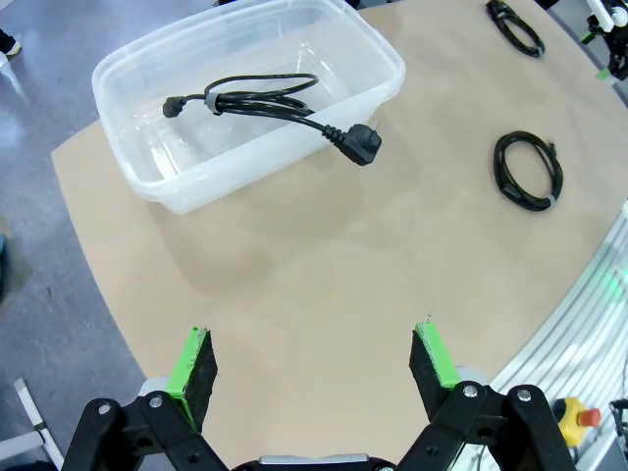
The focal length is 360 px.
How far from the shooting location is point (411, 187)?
18.00 inches

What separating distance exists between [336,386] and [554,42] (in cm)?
92.1

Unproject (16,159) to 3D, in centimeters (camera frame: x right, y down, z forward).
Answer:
(-144.5, -40.1, 126.6)

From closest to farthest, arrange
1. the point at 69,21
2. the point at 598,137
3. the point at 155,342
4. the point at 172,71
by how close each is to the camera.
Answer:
the point at 155,342
the point at 172,71
the point at 598,137
the point at 69,21

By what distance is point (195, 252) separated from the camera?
1.305ft

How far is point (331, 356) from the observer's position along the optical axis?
38.6cm

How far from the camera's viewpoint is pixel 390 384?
385 millimetres

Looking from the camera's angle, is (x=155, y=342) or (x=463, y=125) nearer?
(x=155, y=342)

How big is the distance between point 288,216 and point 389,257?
0.13 meters

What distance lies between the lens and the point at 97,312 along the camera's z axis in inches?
45.60

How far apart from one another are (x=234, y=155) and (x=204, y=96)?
104 millimetres

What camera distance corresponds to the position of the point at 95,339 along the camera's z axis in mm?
1132

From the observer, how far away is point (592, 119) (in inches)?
22.81

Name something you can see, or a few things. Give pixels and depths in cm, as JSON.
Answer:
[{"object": "red stop button", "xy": [588, 417], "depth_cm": 45.8}]

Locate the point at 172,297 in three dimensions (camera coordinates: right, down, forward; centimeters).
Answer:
(-16.0, 6.4, 38.0)

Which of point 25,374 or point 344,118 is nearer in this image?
point 344,118

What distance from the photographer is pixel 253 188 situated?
428 mm

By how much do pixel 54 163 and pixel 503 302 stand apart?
2.153 feet
